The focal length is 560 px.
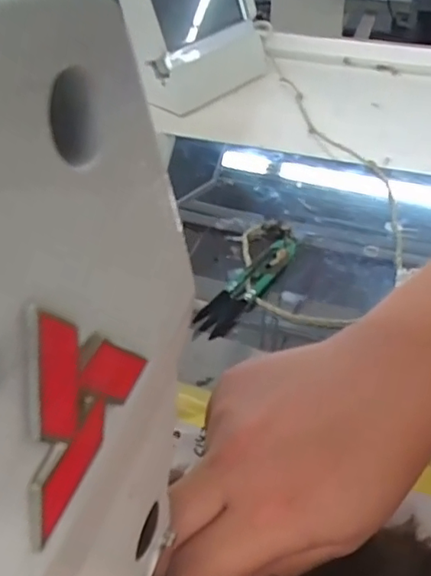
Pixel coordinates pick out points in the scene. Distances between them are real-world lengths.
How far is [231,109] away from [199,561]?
21.61 inches

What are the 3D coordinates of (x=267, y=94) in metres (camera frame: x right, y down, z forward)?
(0.063, -0.231, 0.667)

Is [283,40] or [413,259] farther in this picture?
[283,40]

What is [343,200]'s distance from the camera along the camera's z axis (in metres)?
0.465

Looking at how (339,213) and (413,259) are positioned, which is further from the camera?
(339,213)

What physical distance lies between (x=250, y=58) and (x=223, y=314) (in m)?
0.424

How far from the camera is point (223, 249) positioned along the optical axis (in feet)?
1.502

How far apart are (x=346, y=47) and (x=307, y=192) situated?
0.355 meters

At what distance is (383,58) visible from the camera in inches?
27.99

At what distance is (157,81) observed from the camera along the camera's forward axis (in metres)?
0.620

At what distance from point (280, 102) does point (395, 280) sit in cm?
34.0

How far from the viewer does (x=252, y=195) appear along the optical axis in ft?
1.586

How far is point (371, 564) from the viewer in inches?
9.65

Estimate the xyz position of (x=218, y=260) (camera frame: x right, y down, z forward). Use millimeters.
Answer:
(3, -23, 460)

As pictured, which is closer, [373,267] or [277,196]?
[373,267]

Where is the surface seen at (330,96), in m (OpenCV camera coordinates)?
(0.139, -0.231, 0.669)

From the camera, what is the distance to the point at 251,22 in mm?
671

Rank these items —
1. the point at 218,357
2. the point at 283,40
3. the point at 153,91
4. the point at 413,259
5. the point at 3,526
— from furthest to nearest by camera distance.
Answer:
the point at 283,40 → the point at 153,91 → the point at 413,259 → the point at 218,357 → the point at 3,526

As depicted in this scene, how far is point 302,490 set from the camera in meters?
0.202

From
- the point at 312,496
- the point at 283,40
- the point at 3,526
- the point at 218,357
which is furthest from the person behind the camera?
the point at 283,40

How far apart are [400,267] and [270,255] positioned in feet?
0.315

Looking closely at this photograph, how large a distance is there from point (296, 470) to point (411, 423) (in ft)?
0.173

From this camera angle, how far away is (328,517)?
0.202 metres
